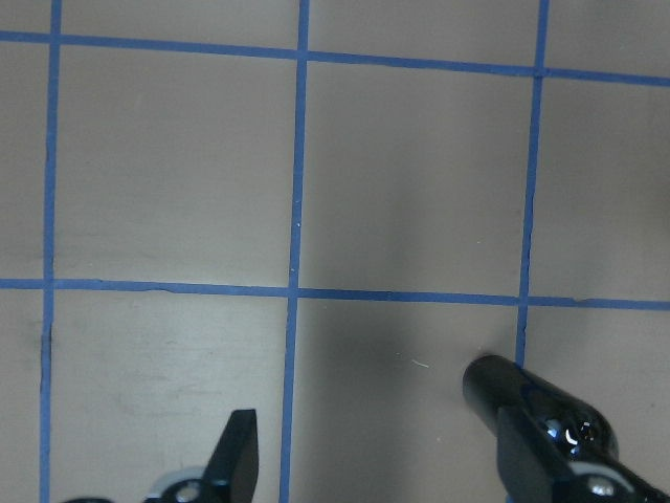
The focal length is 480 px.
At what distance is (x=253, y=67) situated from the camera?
48.1cm

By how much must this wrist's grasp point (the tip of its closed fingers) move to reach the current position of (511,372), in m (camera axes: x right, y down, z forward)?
(0.145, 0.053, 0.283)

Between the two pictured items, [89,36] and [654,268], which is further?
[654,268]

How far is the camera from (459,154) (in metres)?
0.50

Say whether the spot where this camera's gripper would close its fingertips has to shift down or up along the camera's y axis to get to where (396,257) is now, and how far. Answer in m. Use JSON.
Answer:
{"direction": "up", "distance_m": 0.051}

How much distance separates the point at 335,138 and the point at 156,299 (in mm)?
242

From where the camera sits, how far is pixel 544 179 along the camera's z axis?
0.50 m

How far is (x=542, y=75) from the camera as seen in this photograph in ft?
1.64

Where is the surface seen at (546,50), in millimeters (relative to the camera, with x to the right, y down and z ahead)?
(214, -206, 499)

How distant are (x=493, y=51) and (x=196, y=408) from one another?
0.47 meters

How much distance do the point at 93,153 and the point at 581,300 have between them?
0.52 m

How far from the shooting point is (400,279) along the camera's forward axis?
499 mm

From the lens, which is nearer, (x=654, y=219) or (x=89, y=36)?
(x=89, y=36)

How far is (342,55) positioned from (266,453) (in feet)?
1.35

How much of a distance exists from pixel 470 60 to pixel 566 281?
0.823ft

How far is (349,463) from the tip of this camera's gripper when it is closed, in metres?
0.38

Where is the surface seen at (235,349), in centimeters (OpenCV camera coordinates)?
(-10.6, 10.1, 49.2)

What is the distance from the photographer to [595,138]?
50.6cm

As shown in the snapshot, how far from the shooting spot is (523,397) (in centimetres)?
39.1

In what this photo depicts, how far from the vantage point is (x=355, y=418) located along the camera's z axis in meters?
0.50

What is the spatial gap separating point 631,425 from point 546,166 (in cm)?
29.6

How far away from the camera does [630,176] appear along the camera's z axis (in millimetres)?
509

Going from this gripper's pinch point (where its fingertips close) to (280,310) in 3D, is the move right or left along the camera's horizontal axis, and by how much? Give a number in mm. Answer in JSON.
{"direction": "left", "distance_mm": 73}

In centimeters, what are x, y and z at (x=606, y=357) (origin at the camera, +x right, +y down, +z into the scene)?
(28.5, 11.5, 51.6)
